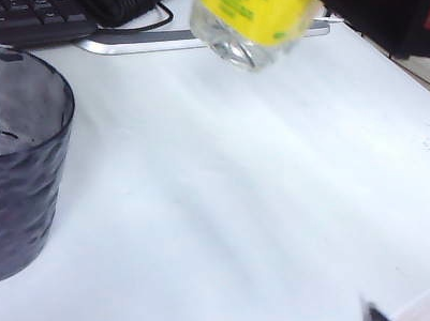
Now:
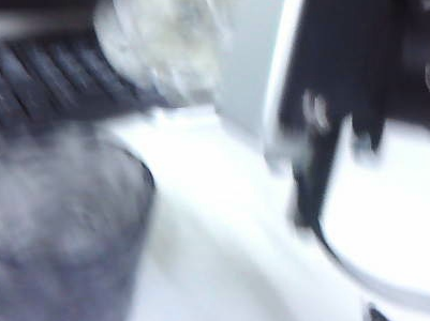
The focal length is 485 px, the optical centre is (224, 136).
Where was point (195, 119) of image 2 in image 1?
[128, 52]
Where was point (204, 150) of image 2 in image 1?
[134, 79]
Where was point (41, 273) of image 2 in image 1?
out of view
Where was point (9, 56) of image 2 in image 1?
out of view
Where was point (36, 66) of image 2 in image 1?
out of view
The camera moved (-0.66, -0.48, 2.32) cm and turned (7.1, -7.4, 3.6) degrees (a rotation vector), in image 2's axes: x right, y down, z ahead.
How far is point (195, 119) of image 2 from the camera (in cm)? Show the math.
Match in image 1: (128, 52)
Lens distortion: small
With the camera's turn undone = (128, 52) rotated by (-7.1, 7.4, -3.6) degrees = (190, 118)
Parallax in x = 190 − 195 = -5 px, too small to triangulate
Depth ≈ 41.8 cm
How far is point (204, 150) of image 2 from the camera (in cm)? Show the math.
Match in image 1: (134, 79)
Lens distortion: small
With the camera's turn undone = (134, 79) rotated by (-7.1, 7.4, -3.6) degrees = (197, 144)
Parallax in x = 197 − 204 = -7 px, too small to triangulate
Depth ≈ 38.6 cm
